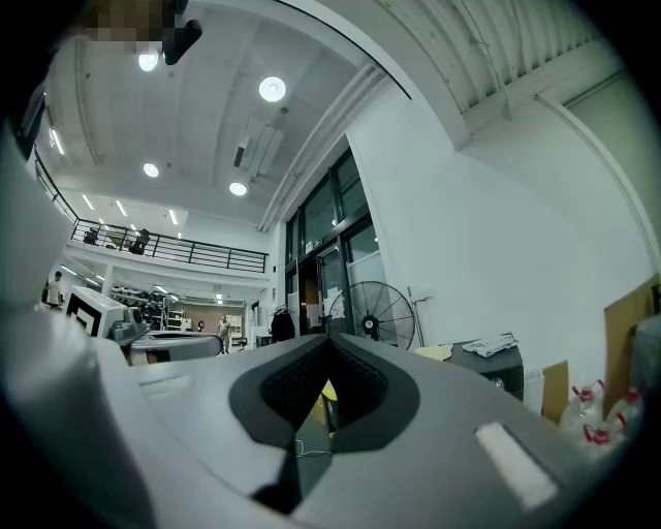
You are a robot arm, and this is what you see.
Depth of the spot at (x=355, y=187) from the viewer? -> about 9.3 ft
Which has the lower depth value, the spot at (x=426, y=145) or the spot at (x=324, y=187)? -> the spot at (x=426, y=145)
How much farther from the camera is the spot at (x=340, y=116) than the spot at (x=417, y=334)? -> about 4.4 ft
Less than 10 ft from the camera: is that where the spot at (x=215, y=187) is? True or false? -> false
What's the range from the camera to the spot at (x=213, y=181)? -> about 14.4 ft
